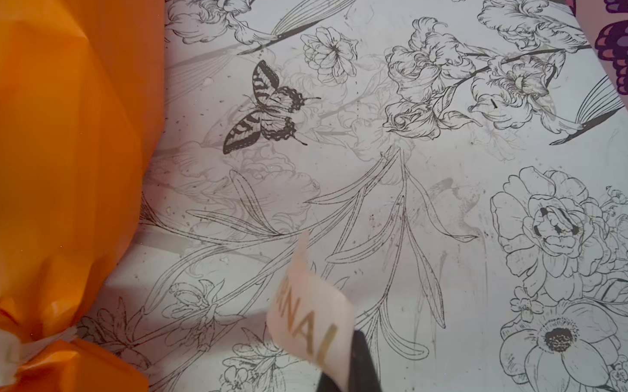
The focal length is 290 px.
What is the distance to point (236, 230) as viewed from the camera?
0.738 feet

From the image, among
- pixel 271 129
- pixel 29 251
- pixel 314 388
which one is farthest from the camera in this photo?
pixel 271 129

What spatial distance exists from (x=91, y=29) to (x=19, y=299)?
12.9cm

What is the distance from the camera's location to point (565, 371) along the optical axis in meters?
0.195

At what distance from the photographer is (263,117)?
0.832ft

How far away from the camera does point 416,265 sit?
8.55 inches

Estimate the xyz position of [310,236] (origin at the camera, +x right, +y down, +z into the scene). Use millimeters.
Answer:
(-2, 28, 223)

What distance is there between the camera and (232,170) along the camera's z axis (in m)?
0.239

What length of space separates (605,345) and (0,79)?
40.3 cm

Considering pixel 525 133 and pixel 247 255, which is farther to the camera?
pixel 525 133

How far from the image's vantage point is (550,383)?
0.634 ft

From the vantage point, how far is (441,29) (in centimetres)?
28.9

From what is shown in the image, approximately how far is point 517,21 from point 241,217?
1.149ft

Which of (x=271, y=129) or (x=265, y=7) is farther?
(x=265, y=7)

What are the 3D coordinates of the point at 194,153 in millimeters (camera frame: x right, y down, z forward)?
(-93, -32, 243)

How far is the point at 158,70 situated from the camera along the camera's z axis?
0.230 meters

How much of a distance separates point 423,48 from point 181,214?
0.864 ft

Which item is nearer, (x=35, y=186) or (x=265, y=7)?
(x=35, y=186)

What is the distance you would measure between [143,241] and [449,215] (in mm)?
231

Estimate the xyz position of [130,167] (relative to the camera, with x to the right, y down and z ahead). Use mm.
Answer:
(-104, -16, 181)

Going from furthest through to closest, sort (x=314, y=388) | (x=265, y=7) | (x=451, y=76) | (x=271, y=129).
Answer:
(x=265, y=7), (x=451, y=76), (x=271, y=129), (x=314, y=388)

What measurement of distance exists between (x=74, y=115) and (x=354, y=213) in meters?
0.175

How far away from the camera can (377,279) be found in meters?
0.215
